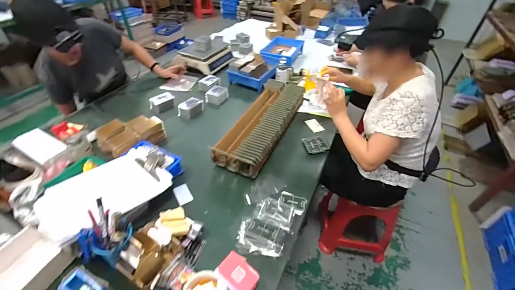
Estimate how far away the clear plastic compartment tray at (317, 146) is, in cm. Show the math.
Opposite edges: (303, 145), (328, 146)
Real size ≈ 10.3 cm
Size in pixels = sqrt((328 - 303)^2 + (146 - 145)^2) = 25 px
Focal length ≈ 240 px
Depth = focal length * real size / size in pixels = 240 * 10.3 / 25 = 98.9 cm
